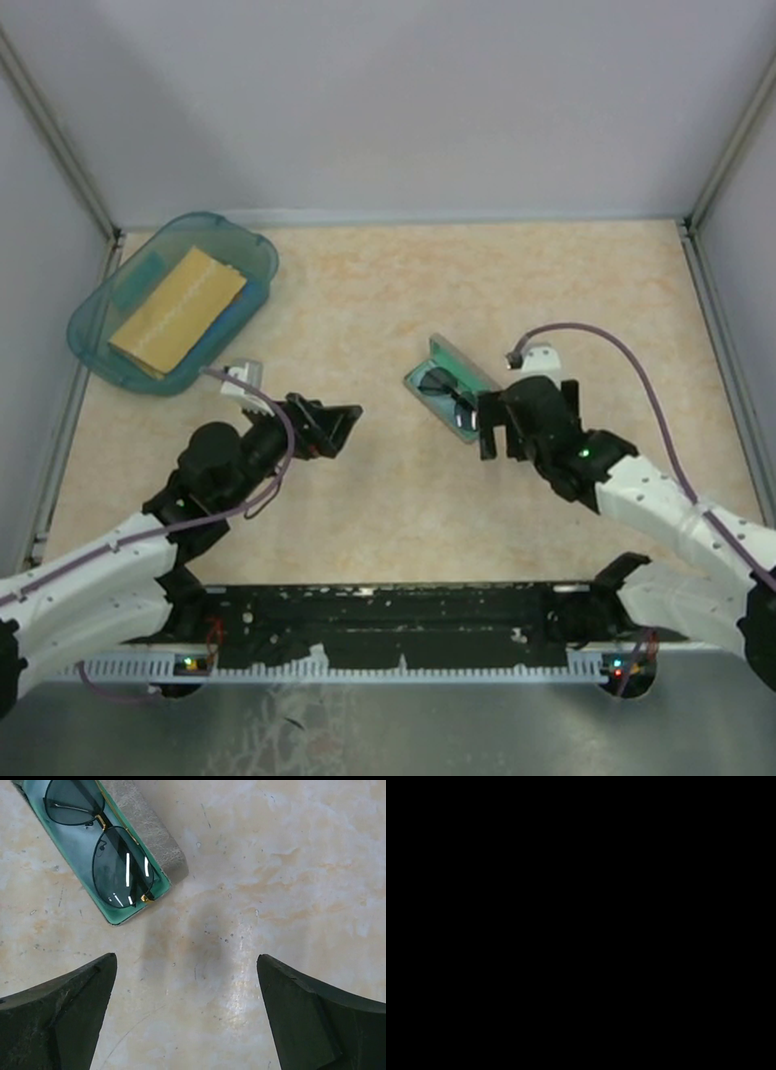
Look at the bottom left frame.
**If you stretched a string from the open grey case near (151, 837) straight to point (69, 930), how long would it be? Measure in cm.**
13.7 centimetres

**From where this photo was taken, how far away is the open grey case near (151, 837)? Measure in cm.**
13.9 centimetres

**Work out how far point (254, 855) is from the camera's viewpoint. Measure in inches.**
8.8 inches

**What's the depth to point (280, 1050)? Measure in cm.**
11.2 centimetres

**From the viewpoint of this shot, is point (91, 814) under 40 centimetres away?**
Yes

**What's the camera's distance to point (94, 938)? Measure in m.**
0.223 metres

